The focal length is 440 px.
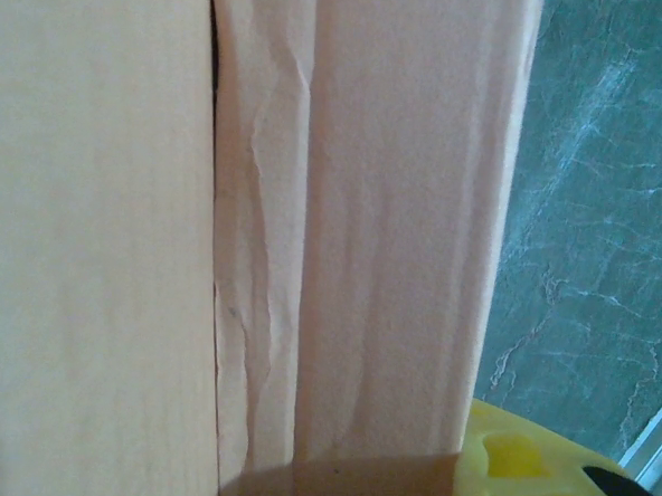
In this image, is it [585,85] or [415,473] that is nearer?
[415,473]

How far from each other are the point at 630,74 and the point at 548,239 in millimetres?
64

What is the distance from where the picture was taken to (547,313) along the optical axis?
0.175 metres

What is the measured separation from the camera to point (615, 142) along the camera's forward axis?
163 mm

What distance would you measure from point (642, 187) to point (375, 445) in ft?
0.524

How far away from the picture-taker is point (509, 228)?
16.9cm

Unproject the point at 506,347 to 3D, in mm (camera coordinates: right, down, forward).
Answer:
(71, 40, 178)

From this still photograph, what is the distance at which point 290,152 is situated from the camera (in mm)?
53

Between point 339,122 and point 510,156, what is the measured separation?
0.021 m

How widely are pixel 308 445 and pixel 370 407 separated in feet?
0.036

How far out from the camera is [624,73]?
15.8 cm

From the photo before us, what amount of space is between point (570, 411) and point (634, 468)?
37mm

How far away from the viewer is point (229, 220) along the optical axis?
0.055 metres

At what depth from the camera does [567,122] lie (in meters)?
0.161

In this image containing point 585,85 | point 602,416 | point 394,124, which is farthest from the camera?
point 602,416

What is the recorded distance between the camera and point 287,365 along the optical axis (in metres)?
0.060

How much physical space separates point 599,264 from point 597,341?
0.032 m

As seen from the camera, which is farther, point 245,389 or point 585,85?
point 585,85

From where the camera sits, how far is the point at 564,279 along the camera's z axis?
0.173 m

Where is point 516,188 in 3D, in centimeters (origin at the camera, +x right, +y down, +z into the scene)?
(6.9, -2.2, 16.6)

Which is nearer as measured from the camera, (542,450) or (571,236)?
(542,450)

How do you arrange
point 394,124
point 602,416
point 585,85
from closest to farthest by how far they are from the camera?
point 394,124, point 585,85, point 602,416

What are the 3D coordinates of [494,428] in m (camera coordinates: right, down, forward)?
(0.025, 0.028, 0.067)
